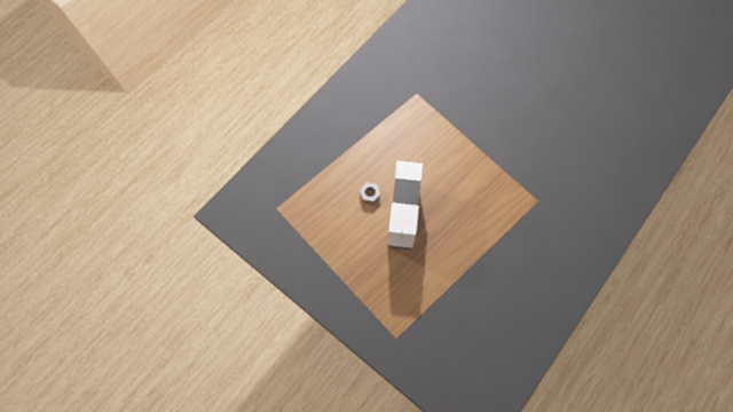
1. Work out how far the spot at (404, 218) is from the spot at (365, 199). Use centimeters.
13 centimetres
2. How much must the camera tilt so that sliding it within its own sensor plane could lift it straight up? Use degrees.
69 degrees
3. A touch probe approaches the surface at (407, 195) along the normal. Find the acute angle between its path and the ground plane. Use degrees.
90 degrees
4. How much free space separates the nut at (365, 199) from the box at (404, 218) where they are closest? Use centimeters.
3 centimetres
